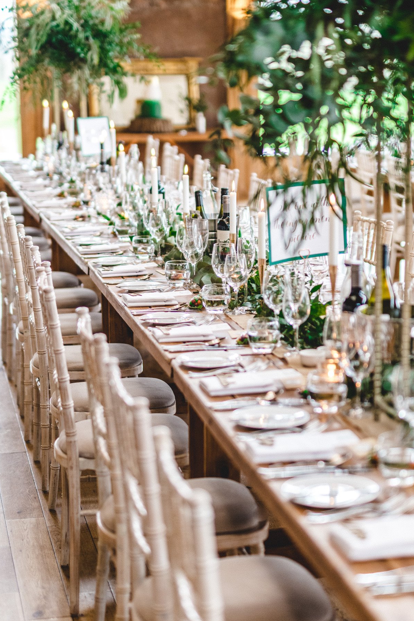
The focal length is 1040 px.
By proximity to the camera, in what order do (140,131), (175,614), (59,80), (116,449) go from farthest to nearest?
(140,131), (59,80), (116,449), (175,614)

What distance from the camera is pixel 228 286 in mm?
3673

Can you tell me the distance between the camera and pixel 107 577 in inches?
123

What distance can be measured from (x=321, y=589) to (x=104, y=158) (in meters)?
5.37

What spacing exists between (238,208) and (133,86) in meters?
7.74

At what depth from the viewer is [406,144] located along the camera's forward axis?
91.2 inches

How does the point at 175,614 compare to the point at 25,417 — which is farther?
the point at 25,417

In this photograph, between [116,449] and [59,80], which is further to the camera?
[59,80]

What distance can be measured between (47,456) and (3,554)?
0.56 metres

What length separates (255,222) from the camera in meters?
4.67

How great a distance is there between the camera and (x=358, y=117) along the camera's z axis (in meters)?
2.19

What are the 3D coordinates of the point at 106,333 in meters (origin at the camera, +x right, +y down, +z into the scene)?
(-0.46, 0.11, 4.82)

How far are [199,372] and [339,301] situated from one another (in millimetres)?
518

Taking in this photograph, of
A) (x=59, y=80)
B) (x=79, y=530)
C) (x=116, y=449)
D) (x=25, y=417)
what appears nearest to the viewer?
(x=116, y=449)

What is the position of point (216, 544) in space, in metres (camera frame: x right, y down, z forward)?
(0.02, 0.58, 2.58)

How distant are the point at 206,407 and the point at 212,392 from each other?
10 cm

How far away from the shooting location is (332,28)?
6.60 ft

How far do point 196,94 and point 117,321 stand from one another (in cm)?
748

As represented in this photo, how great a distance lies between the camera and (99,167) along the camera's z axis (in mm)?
7084

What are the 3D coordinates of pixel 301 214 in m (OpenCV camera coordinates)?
(0.20, -0.21, 2.21)

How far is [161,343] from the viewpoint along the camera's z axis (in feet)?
10.5

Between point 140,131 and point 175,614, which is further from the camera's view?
point 140,131

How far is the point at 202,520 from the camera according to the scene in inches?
62.2
